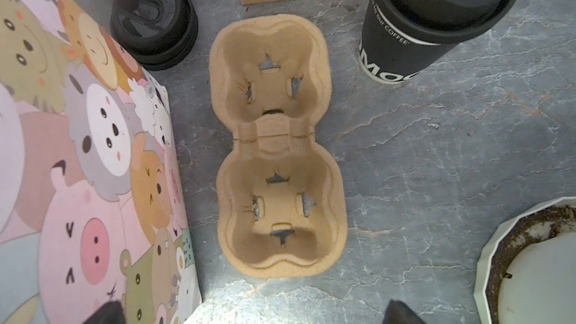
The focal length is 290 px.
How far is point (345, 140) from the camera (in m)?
0.289
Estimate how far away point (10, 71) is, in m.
0.115
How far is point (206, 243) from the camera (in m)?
0.288
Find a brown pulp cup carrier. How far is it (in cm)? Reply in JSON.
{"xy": [279, 180], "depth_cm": 28.7}
